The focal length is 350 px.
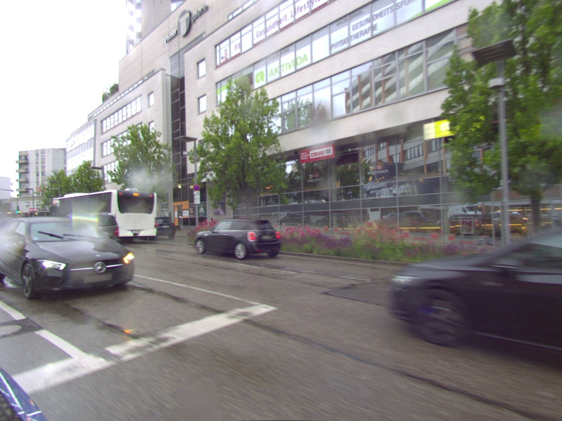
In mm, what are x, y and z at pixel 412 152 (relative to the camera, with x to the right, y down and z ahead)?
(8168, -3486, 21675)

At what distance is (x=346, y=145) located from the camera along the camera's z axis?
25622 millimetres

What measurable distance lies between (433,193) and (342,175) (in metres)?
13.3

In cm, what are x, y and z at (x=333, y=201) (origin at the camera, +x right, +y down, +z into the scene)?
(381, -66, 2539)

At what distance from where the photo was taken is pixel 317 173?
26479mm

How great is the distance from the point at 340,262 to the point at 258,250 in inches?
115

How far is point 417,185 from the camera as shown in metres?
22.1

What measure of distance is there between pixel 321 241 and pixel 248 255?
3139 mm

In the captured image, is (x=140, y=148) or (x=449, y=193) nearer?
(x=449, y=193)

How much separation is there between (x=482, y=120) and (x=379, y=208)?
10968 millimetres

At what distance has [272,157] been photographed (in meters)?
25.2

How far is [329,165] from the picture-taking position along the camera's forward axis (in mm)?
25807

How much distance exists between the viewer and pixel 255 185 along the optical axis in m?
22.8

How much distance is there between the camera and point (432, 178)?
21.3 m

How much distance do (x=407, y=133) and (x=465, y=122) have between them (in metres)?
9.56

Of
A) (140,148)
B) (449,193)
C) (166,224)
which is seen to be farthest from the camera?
(140,148)

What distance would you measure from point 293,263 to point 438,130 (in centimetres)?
1266

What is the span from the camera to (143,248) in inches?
753

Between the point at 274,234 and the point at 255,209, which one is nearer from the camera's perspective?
the point at 274,234

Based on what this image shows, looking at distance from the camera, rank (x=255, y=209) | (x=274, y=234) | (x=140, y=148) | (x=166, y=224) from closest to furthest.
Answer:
(x=274, y=234) → (x=166, y=224) → (x=255, y=209) → (x=140, y=148)

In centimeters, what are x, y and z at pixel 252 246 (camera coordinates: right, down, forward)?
(-97, 118, 1178)

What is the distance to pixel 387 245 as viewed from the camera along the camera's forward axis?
1188 cm

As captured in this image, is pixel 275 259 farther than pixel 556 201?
No
